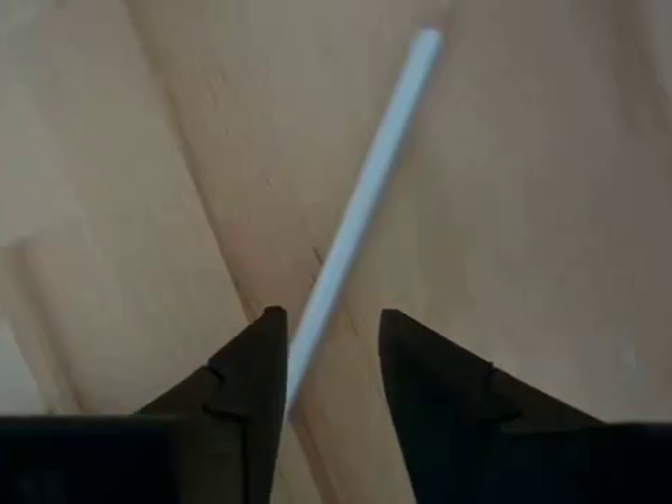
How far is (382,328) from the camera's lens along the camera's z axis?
4.06 inches

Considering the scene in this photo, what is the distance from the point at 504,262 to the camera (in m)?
0.149

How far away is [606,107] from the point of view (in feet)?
0.461

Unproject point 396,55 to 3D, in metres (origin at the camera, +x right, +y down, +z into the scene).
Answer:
(0.019, -0.061, 0.142)

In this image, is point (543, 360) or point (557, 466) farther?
point (543, 360)

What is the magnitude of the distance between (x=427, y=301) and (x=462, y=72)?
7.3 cm

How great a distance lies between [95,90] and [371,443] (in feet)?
0.515

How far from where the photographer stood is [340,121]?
147 mm

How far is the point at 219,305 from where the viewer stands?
15.9 cm

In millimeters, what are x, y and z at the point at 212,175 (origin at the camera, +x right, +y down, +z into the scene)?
(-42, -26, 152)

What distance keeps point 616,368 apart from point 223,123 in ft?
0.495

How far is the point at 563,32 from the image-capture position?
0.138 m

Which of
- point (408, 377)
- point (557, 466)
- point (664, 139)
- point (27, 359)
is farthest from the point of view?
point (27, 359)

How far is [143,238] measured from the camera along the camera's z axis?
0.516ft

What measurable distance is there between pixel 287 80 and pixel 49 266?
111 mm

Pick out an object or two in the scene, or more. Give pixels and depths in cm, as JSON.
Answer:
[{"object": "white pencil", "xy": [361, 196], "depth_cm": 14.8}]

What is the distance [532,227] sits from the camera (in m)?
0.147
